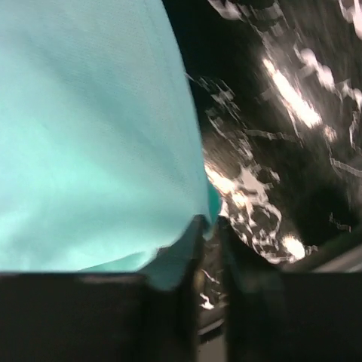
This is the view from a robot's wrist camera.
Question: So how far away from us is the cloth at (75, 136) in this picture? Reply in plain English.
Answer: The distance between the lens and the cloth at (75, 136) is 7.2 in.

Question: Which way is the cloth at (75, 136), left or right of the gripper jaws? Reply in plain English.
Answer: In this image, the cloth at (75, 136) sits on the gripper's left.

